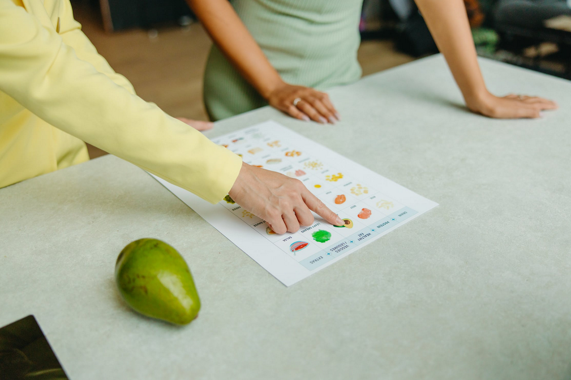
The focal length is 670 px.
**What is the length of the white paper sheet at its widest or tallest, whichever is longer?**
380 millimeters

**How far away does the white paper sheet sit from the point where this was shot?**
989 millimeters

